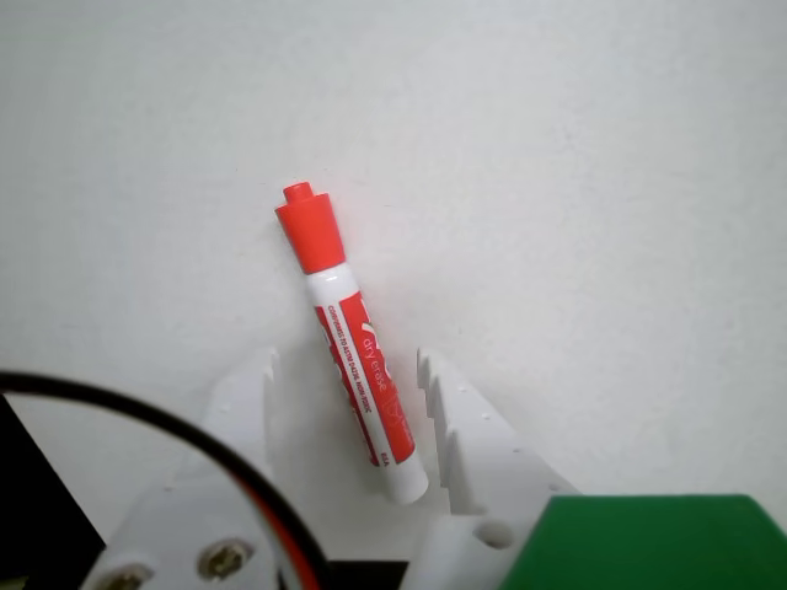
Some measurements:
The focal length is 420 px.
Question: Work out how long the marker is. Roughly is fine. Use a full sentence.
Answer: At its longest, the marker measures roughly 12 centimeters.

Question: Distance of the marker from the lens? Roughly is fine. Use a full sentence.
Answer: Judging by eye, the marker is 14 centimeters from the camera.

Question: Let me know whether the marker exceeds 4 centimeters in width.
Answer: no

